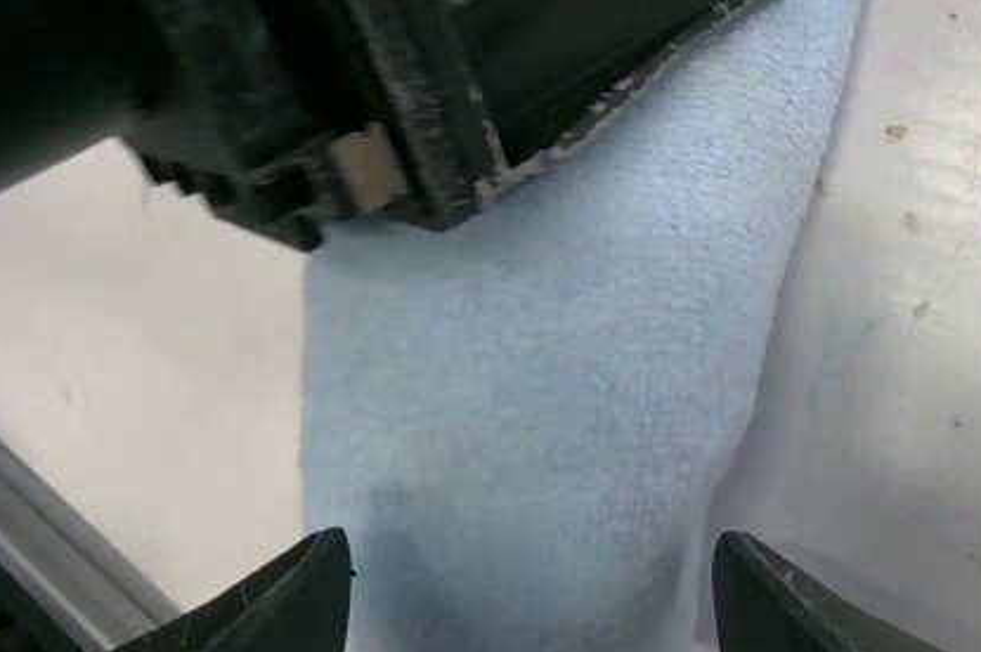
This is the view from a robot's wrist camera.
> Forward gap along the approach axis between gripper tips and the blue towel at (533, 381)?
19 mm
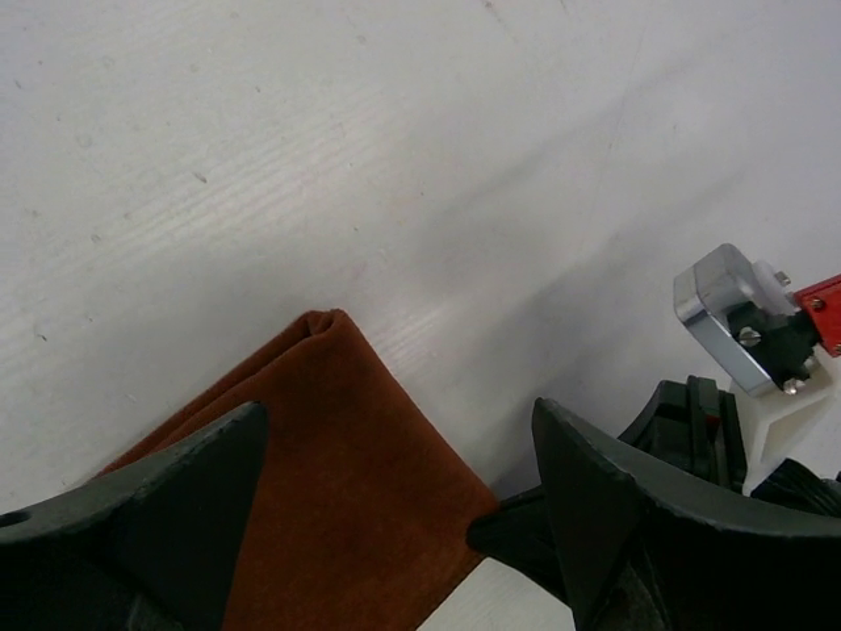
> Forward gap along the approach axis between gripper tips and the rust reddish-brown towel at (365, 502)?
10 mm
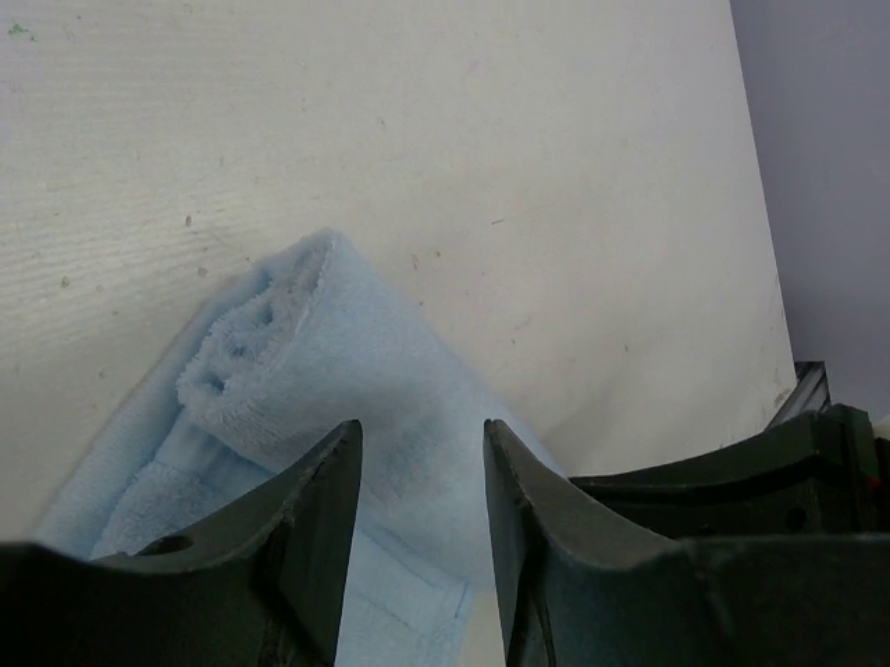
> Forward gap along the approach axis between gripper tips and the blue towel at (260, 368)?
32 mm
